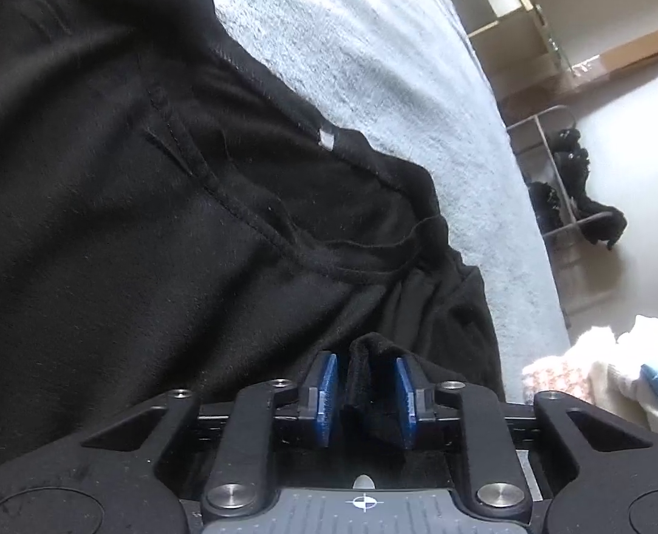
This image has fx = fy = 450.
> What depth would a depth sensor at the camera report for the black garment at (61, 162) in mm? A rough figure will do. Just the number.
113
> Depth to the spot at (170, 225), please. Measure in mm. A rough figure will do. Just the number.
140
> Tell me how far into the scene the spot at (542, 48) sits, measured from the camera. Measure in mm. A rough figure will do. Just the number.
1387
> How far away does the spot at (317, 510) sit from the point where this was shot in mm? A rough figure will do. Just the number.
63
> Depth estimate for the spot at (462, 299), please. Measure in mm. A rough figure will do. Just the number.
259
